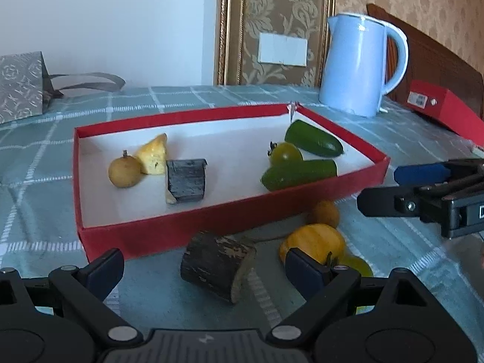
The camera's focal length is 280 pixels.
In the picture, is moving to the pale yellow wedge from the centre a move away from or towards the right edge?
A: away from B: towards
A
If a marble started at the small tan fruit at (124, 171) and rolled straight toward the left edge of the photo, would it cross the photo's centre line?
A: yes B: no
B
